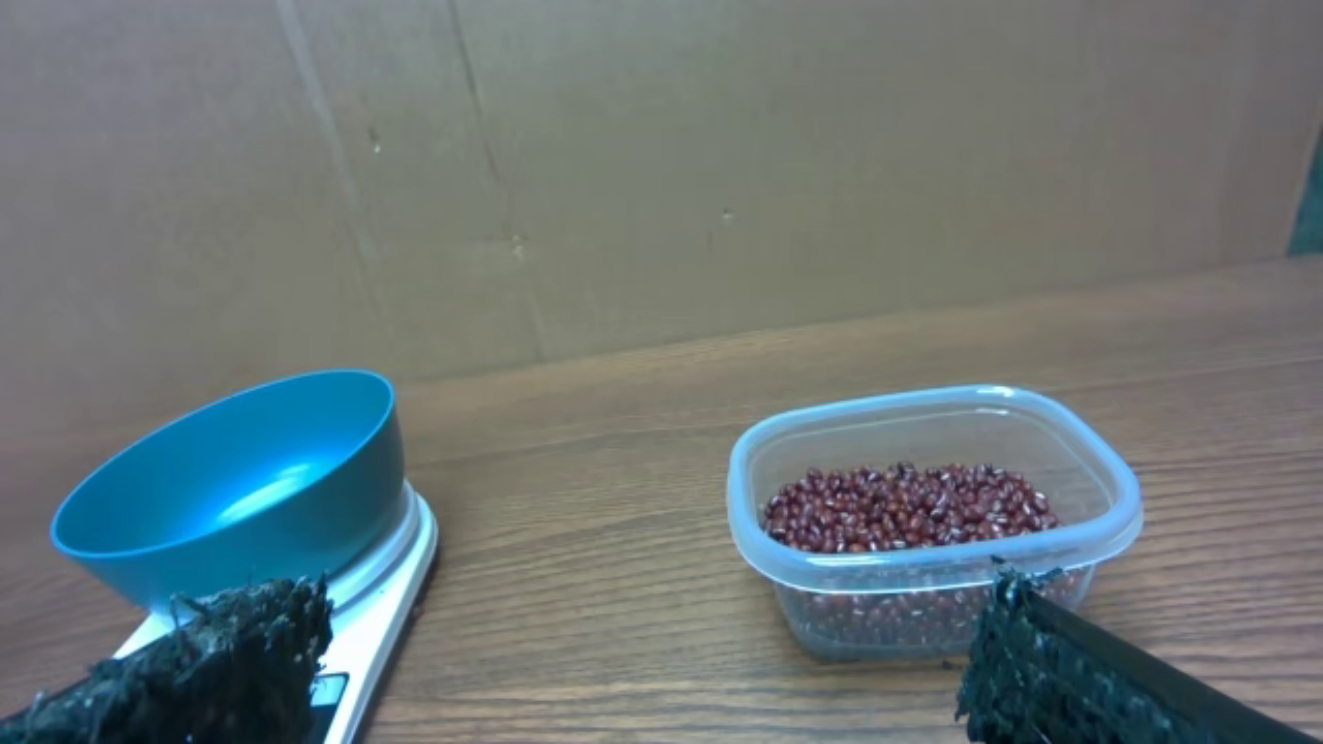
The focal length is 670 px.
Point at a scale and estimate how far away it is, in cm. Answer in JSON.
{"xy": [383, 590], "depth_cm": 35.2}
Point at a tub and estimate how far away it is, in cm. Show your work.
Pixel: (827, 602)
Endpoints: (736, 549), (1144, 498)
Size in pixels = sqrt((1144 - 736)^2 + (549 - 498)^2) = 411 px
Actual size ≈ 15.2 cm
Distance = focal length * actual size / size in pixels = 670 * 15.2 / 411 = 24.8 cm
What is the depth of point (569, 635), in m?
0.333
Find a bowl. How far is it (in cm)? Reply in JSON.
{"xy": [238, 486], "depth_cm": 41.5}
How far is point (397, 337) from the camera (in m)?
0.651
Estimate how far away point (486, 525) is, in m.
0.427
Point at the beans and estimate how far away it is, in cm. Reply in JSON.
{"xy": [910, 507], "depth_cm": 31.0}
